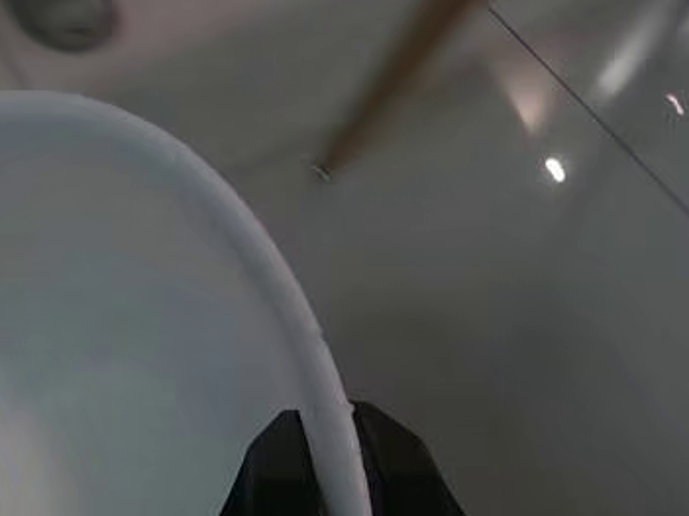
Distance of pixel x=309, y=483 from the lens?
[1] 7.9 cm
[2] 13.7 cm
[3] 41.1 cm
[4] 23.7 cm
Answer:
1
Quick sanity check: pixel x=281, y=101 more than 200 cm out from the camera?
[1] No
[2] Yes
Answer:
1
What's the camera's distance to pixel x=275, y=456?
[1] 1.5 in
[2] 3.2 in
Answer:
2
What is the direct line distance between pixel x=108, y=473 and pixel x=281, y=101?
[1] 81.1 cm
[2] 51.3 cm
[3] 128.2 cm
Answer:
1
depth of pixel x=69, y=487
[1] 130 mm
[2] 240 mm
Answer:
1
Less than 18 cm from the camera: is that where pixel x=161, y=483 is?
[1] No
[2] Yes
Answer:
2
